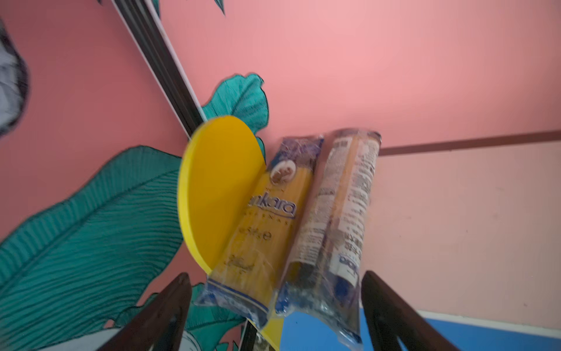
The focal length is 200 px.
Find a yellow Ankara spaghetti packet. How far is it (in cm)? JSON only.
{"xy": [244, 278], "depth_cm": 18.9}
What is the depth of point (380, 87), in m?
0.314
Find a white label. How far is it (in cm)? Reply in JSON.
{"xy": [345, 256], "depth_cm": 17.9}
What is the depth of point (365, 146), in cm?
27.5
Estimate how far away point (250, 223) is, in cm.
23.8
